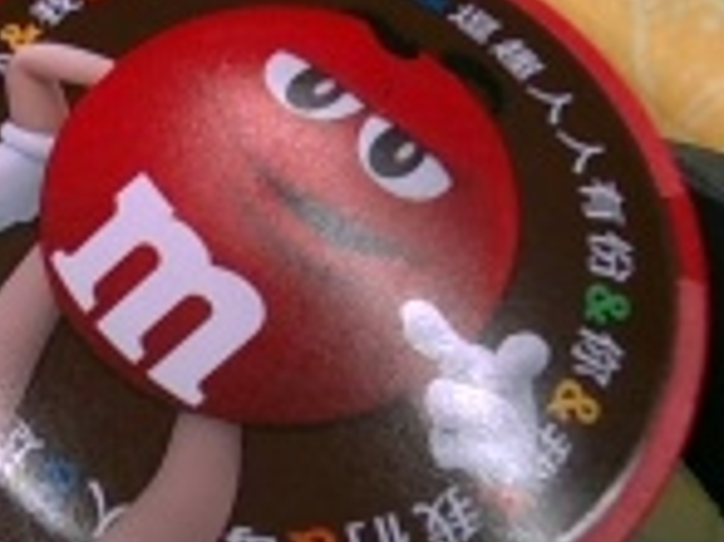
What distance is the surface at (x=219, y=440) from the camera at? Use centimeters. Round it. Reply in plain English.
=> I'd estimate 8cm.
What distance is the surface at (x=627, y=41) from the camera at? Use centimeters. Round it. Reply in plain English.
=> I'd estimate 12cm.
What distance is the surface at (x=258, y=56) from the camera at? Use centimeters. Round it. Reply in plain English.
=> I'd estimate 9cm.
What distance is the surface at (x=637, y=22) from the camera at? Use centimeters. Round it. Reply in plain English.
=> I'd estimate 12cm.
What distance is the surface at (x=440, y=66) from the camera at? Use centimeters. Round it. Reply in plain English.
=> I'd estimate 9cm.
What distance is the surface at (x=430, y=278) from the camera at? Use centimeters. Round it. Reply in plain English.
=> I'd estimate 9cm.
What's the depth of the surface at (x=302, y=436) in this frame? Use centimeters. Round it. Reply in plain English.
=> I'd say 8cm.
